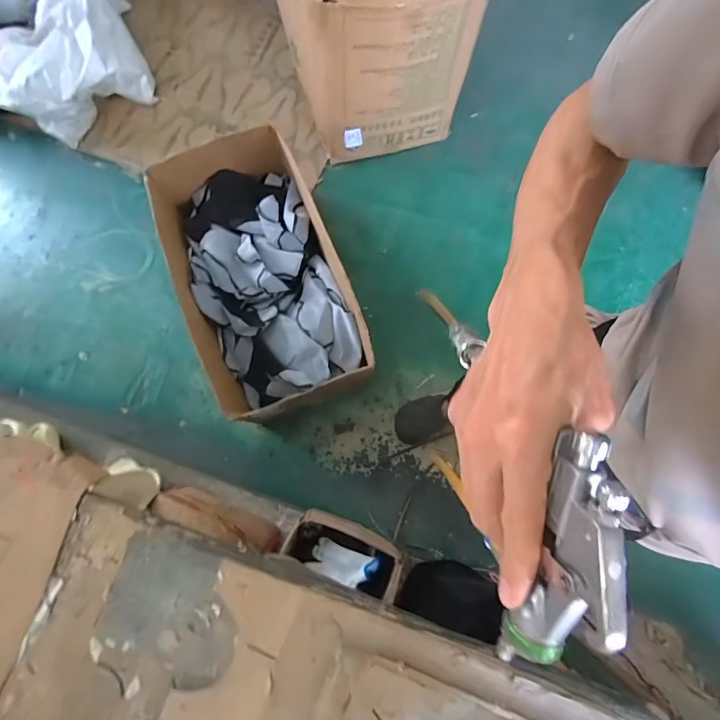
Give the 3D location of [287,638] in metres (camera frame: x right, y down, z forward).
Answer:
(-0.102, 0.390, 0.584)

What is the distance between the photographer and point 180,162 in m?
1.312

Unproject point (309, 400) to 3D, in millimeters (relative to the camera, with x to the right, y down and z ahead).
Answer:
(-164, 133, 1353)

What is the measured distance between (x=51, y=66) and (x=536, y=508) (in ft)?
6.740

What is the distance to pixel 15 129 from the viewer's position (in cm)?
172.8

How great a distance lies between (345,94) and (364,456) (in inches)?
45.90

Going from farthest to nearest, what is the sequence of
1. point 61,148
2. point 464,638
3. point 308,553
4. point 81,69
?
point 61,148 > point 81,69 > point 308,553 > point 464,638

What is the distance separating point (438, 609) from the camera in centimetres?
110.5

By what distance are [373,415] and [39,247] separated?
4.730 ft

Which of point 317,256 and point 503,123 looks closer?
point 317,256

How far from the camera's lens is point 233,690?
0.574m

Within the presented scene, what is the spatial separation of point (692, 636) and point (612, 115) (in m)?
1.739

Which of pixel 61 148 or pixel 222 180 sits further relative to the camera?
pixel 61 148

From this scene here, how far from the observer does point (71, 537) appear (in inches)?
26.49

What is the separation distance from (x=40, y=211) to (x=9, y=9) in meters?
0.991

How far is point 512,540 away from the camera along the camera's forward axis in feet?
0.707

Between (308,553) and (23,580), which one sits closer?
(23,580)

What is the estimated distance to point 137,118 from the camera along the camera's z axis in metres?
1.726

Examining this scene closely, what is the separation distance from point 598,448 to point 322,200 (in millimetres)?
1525

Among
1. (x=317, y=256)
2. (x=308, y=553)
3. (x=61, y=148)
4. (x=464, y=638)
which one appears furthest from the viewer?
(x=61, y=148)

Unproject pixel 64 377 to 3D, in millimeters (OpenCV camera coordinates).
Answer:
(-1052, 61, 1482)

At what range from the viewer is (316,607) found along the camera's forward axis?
0.595 meters

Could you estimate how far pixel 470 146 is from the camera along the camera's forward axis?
5.393 ft
